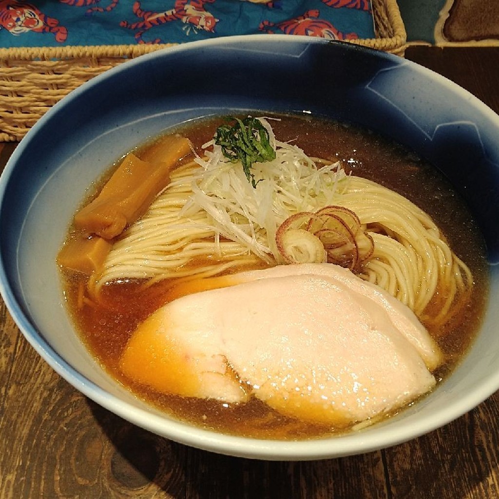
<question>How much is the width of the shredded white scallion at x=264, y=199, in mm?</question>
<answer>roughly 73mm</answer>
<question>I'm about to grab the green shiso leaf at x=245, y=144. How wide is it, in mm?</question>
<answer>roughly 28mm</answer>
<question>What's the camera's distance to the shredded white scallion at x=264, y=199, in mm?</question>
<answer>roughly 338mm</answer>
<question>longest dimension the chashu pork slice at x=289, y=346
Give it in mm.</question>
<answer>roughly 116mm</answer>
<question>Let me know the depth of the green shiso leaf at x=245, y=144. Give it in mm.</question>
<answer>roughly 342mm</answer>
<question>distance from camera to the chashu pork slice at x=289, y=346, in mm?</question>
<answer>roughly 293mm</answer>
